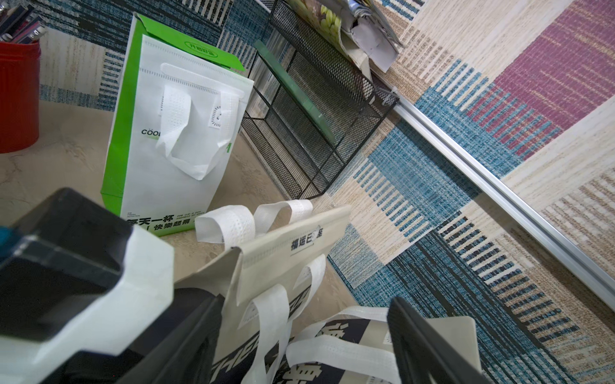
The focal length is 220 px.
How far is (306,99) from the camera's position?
453 millimetres

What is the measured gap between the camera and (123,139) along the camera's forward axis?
25.4cm

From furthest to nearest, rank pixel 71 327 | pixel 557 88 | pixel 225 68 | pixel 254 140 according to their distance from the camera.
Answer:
pixel 254 140, pixel 557 88, pixel 225 68, pixel 71 327

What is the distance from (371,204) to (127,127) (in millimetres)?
495

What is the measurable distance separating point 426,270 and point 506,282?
0.443 ft

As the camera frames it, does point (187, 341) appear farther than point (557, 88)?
No

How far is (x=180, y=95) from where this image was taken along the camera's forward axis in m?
0.237

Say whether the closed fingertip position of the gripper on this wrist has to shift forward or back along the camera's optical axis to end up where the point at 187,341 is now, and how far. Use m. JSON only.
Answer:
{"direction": "back", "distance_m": 0.024}

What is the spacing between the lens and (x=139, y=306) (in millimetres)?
78

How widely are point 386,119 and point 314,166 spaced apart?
222mm

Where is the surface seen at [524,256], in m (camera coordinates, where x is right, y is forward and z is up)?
(0.406, 0.397, -0.114)

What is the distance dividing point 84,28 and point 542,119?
84.5cm

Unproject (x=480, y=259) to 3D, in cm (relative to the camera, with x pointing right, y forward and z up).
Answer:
(35.6, 43.5, -13.1)

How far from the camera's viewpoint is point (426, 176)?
1.569 feet

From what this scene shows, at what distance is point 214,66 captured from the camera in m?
0.254

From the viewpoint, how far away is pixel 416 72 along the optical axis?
46.8cm

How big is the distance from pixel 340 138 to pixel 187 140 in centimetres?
38.3

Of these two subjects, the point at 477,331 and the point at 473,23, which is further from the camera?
the point at 477,331

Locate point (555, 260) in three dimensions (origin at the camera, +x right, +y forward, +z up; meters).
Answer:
(0.436, 0.374, -0.113)

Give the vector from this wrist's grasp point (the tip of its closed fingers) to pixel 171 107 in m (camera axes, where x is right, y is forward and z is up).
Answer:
(-0.146, 0.142, 0.136)

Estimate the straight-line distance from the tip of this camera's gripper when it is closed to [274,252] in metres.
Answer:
0.048

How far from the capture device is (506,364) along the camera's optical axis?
423mm

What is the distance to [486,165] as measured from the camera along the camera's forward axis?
416 millimetres

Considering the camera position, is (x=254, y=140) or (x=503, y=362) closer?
(x=503, y=362)

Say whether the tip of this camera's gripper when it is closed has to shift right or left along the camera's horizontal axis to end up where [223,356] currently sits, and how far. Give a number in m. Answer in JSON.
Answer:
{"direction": "left", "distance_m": 0.054}

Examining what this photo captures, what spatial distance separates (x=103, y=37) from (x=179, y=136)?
38.0 cm

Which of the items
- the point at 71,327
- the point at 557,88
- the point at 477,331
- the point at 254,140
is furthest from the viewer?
the point at 254,140
